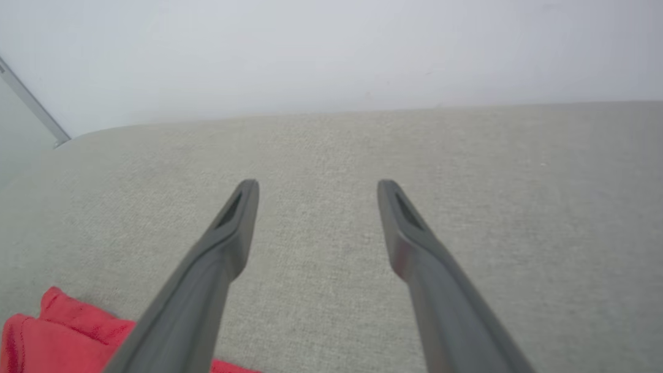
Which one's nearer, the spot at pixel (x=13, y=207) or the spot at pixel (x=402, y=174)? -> the spot at pixel (x=402, y=174)
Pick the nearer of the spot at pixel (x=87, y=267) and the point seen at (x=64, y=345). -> the point seen at (x=64, y=345)
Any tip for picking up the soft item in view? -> Pinch a raised fold.
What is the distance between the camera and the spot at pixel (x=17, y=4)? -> approx. 59.8 centimeters
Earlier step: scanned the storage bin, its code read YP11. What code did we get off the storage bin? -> The storage bin's code was YP11.
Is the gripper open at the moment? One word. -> Yes
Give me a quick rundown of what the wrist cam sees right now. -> Two grey gripper fingers are open over a plain greyish surface, with a white wall-like area behind it. A piece of red fabric sits at the lower left, partly cut off by the frame. Nothing is between the fingers.
